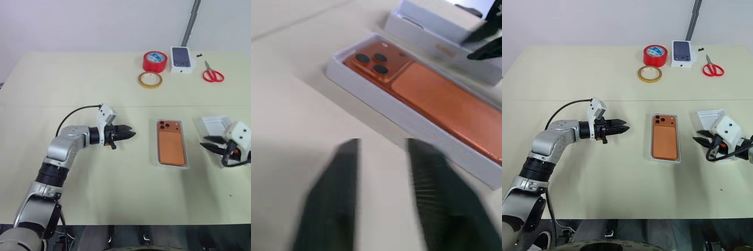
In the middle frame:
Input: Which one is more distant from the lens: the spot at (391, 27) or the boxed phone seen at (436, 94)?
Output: spot at (391, 27)
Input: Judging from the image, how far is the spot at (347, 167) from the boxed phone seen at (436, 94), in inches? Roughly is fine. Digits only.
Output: 6
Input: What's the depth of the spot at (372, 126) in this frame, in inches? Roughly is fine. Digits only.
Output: 7
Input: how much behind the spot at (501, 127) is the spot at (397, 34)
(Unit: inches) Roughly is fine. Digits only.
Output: 4
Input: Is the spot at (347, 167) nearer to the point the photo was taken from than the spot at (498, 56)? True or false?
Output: true
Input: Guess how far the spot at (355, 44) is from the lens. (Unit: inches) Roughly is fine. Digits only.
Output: 8
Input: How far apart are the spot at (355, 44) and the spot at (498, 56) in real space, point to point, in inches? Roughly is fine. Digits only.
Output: 7
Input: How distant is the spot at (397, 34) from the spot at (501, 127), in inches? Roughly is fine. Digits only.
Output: 8
